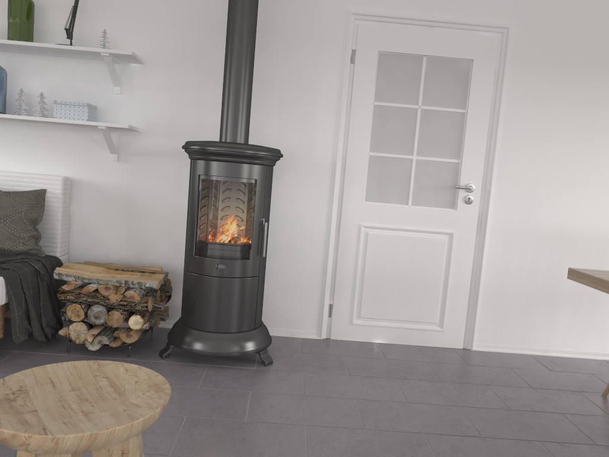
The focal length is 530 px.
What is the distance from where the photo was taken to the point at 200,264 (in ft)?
9.18

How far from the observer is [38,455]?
3.80 ft

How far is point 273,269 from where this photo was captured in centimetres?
339

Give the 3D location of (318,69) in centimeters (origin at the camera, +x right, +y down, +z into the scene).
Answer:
(9, -99, 327)

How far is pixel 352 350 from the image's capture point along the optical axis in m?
3.26

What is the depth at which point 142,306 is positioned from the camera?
9.09 ft

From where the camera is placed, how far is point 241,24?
2800 mm

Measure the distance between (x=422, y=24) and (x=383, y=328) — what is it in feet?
6.36

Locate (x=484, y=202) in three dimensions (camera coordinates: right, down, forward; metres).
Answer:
(1.16, -0.17, 3.39)

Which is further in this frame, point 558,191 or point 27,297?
point 558,191

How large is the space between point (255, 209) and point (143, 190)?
0.92 metres

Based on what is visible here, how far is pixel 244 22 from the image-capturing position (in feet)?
9.19

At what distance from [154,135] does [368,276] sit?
162 centimetres

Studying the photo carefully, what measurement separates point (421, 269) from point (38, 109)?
255 centimetres

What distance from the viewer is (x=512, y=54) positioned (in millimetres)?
3291

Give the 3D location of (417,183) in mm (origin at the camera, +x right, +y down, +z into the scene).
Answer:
(723, -288, 3383)

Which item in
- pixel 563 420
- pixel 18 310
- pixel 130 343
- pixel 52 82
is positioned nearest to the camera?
pixel 563 420

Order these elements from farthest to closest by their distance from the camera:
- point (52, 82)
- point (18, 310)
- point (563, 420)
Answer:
1. point (52, 82)
2. point (18, 310)
3. point (563, 420)

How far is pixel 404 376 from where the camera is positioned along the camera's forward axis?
2892 millimetres

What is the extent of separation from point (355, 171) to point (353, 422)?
161cm

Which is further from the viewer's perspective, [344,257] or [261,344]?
[344,257]

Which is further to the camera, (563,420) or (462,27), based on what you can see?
(462,27)

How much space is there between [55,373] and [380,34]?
2.70m
